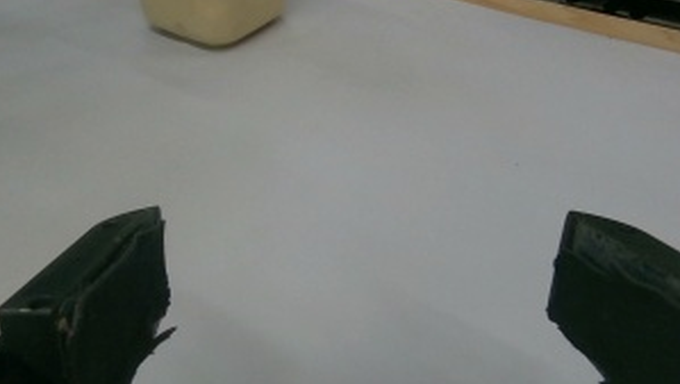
Could you tell me how far apart point [173, 248] and point [110, 264] really are? No need to be exact.
5 inches
Give me the direct distance from point [178, 121] to point [105, 201]. No need to be exact.
3 inches
When you look at this picture and think about how far things are from the camera, which would you say is nearer, point [267, 339] or point [173, 248]?
point [267, 339]
